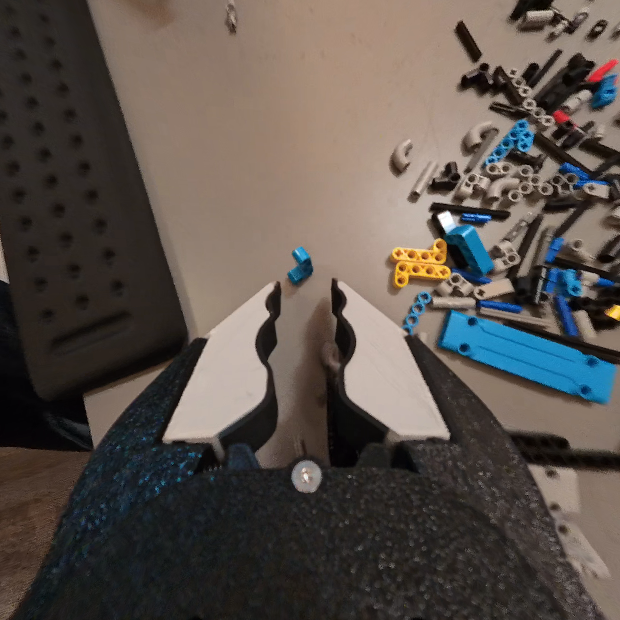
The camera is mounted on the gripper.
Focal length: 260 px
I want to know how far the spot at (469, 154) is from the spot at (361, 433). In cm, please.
19.4 centimeters
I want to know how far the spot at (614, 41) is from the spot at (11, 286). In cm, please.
42.6 centimeters
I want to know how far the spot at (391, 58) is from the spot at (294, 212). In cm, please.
13.4 centimeters
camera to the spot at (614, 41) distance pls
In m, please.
0.175 meters
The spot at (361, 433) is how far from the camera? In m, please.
0.070 meters
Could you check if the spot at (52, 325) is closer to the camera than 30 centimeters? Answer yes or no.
yes
